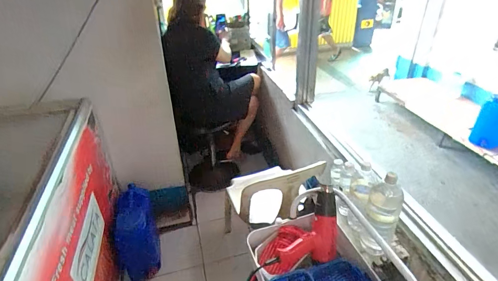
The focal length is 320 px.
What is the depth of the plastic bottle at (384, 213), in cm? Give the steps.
Endpoints: (393, 172), (370, 255)
Actual size ≈ 24.0 cm
Apparent size = sqrt((393 - 370)^2 + (255 - 172)^2) = 86 px
Distance = focal length * actual size / apparent size = 320 * 24.0 / 86 = 89.3 cm
